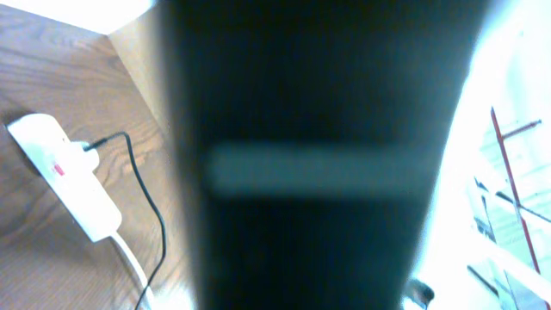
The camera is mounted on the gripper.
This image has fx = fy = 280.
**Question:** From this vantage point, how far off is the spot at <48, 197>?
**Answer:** Depth: 39.3 cm.

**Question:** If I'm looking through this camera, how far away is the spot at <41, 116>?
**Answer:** Approximately 41.5 cm.

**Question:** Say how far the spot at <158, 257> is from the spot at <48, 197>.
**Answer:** I'd say 24.1 cm.

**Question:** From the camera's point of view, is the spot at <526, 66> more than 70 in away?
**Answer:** Yes

